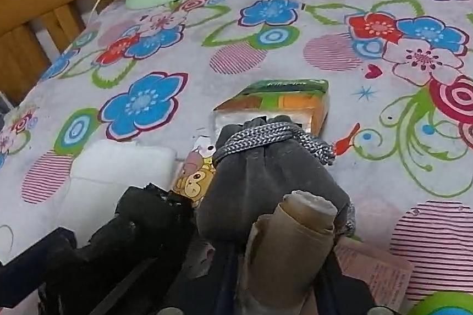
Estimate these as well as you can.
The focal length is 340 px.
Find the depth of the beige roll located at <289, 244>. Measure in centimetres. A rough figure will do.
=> 10
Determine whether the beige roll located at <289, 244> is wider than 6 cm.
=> Nope.
